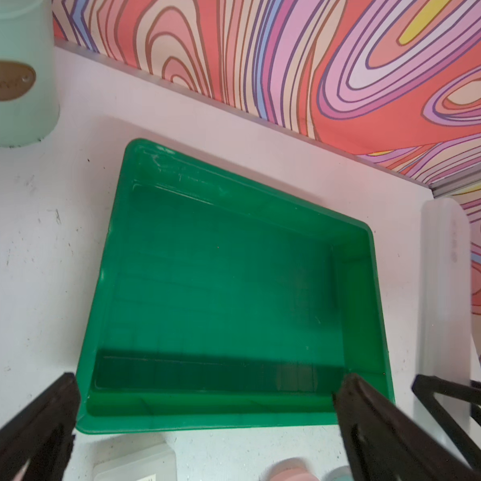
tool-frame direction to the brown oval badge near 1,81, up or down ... Up.
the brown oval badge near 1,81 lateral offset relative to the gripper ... Left by 16.1 cm.
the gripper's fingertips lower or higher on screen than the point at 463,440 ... Higher.
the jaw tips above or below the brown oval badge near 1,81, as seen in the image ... Below.
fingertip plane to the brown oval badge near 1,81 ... 17.7 cm.
